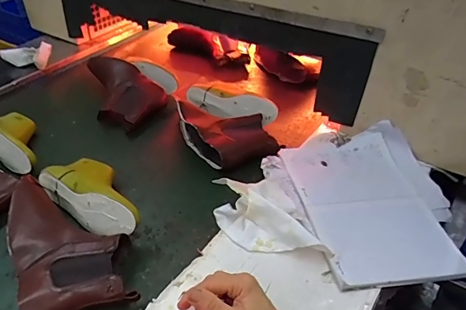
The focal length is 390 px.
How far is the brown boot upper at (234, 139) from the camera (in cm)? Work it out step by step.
Edges: (180, 129), (279, 147)
Physical span ≈ 21.6 cm
Span in pixels = √((279 − 180)² + (147 − 129)²) = 101 px
Distance = focal length × physical span / span in pixels = 390 × 21.6 / 101 = 83.4 cm
